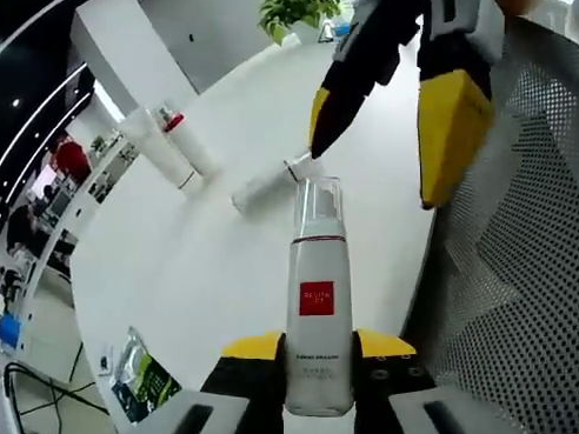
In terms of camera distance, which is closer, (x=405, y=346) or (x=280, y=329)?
(x=405, y=346)

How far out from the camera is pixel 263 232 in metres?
0.28

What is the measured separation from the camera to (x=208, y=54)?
107.26 inches

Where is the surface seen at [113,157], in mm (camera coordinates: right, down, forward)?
(-1758, -585, 1961)

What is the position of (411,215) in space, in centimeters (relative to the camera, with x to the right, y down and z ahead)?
(11.2, -0.1, 21.1)

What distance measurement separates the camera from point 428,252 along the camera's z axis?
188 millimetres

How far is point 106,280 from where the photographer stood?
42.0 cm

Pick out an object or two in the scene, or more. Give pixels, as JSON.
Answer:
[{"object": "potted plant", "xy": [303, 4]}]

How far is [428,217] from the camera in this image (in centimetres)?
20.1

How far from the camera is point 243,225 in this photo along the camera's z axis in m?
0.31

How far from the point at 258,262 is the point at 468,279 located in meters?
0.20

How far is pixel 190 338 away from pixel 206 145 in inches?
17.88

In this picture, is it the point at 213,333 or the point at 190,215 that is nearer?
the point at 213,333

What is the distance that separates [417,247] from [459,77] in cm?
15.9

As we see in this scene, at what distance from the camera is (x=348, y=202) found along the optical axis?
254mm

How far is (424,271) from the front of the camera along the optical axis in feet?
0.59

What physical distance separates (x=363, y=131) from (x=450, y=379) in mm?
312

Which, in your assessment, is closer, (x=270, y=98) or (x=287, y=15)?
(x=270, y=98)
